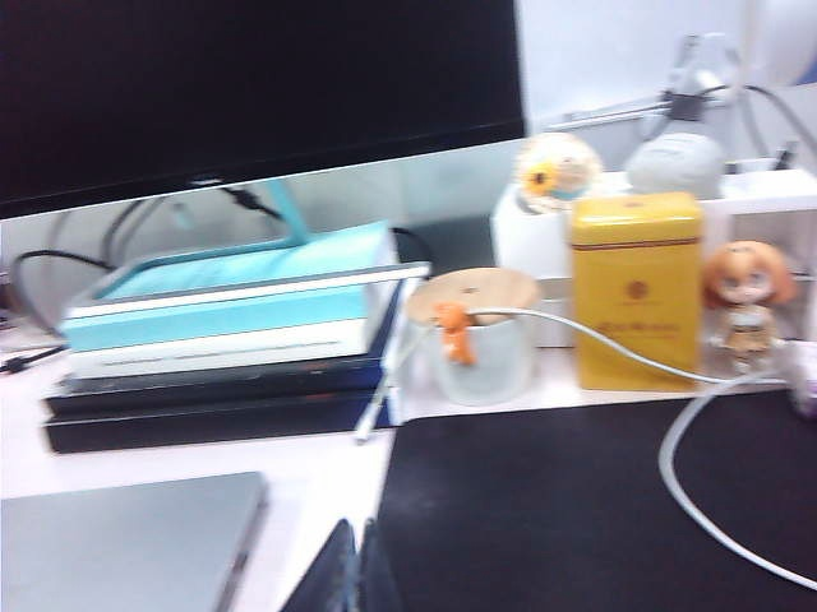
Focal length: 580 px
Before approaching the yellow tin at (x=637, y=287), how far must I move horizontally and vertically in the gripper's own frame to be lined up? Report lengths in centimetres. Right: 15.4 centimetres, down: 11.6 centimetres.
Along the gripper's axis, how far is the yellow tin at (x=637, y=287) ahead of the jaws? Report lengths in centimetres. ~28.5 centimetres.
